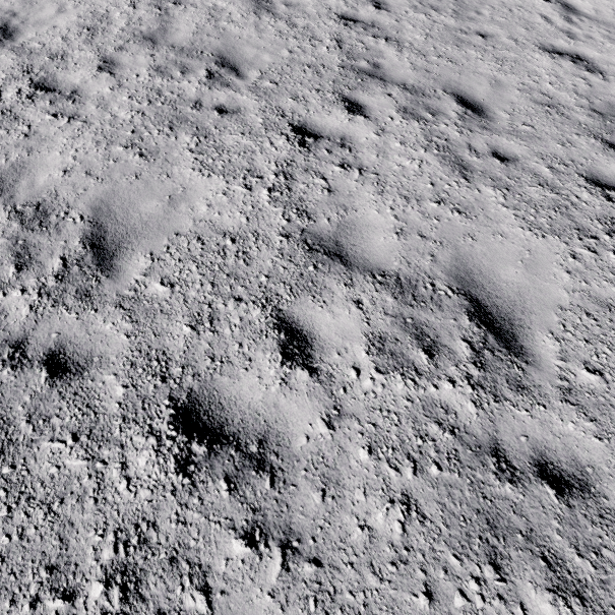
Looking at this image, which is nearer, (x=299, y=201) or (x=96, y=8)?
(x=299, y=201)

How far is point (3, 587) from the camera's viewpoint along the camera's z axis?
1989 millimetres

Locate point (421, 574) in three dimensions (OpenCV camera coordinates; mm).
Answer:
(745, 1749, 2085)

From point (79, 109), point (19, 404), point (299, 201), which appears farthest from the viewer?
point (79, 109)

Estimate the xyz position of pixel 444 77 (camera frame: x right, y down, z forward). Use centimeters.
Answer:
(245, -408, 584)

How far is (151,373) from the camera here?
2787mm

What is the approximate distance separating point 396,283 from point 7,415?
11.7 ft

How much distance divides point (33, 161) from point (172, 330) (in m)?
3.23

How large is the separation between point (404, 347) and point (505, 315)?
114 centimetres

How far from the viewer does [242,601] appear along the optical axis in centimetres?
198

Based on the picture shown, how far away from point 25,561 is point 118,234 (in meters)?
2.88

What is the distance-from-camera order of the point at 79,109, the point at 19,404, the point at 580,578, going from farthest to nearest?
1. the point at 79,109
2. the point at 19,404
3. the point at 580,578

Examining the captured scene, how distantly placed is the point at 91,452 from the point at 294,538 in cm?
161

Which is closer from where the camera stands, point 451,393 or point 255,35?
point 451,393

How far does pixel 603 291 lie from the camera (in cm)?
343

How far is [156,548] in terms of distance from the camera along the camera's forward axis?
212 cm

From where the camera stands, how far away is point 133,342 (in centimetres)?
295

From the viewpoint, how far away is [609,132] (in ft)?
16.9

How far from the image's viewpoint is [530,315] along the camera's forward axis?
3231 mm

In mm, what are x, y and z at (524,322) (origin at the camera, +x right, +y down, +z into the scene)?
(2141, 154, 3186)

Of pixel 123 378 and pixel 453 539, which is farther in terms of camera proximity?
pixel 123 378

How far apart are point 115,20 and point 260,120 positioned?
4.28 metres

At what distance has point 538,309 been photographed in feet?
10.7
